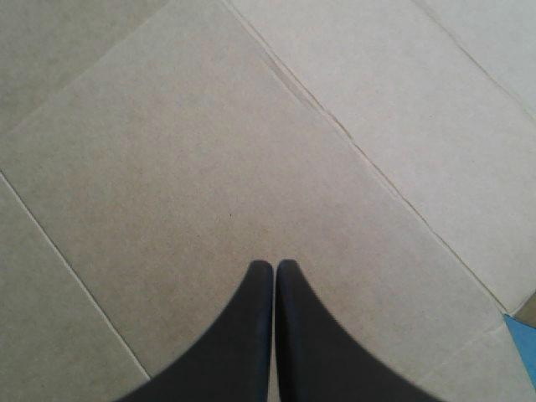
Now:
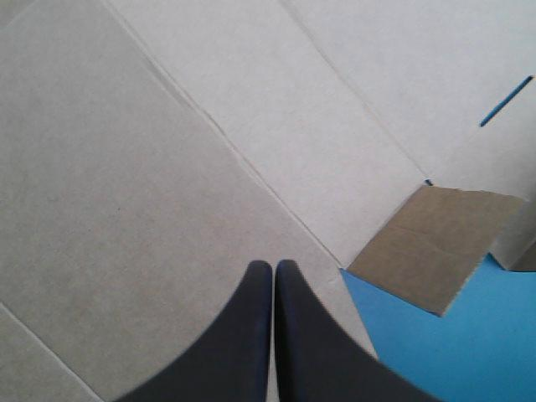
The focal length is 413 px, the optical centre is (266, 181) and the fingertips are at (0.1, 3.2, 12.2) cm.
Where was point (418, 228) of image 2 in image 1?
out of view
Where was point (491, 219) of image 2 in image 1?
out of view
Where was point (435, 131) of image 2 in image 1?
out of view
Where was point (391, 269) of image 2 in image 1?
out of view
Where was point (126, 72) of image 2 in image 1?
[248, 72]
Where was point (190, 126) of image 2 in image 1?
[312, 127]
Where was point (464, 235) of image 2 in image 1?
out of view
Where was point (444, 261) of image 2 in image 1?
out of view
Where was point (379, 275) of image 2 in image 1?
out of view
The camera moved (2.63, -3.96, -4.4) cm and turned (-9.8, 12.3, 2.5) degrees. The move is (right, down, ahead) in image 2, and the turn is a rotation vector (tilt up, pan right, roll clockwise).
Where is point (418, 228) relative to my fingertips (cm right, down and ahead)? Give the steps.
Match in image 1: out of view, so can't triangulate
Depth by eye ≈ 29.1 cm
Right of the camera = (x - centre x) · depth / focal length = (418 - 266) · 29.1 / 413 = 10.7 cm
Down from the camera = (y - centre y) · depth / focal length = (228 - 181) · 29.1 / 413 = 3.3 cm
Offset = (right, down, depth) - fingertips = (10.7, 3.3, 29.1) - (0.1, 3.2, 12.2) = (10.6, 0.1, 16.9) cm
Between the fingers? no
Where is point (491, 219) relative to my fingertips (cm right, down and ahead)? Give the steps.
Match in image 1: out of view, so can't triangulate
Depth by eye ≈ 25.5 cm
Right of the camera ≈ 13.7 cm
Down from the camera ≈ 2.3 cm
Offset = (right, down, depth) - fingertips = (13.7, 2.3, 25.5) - (0.1, 3.2, 12.2) = (13.6, -0.9, 13.3) cm
Between the fingers? no
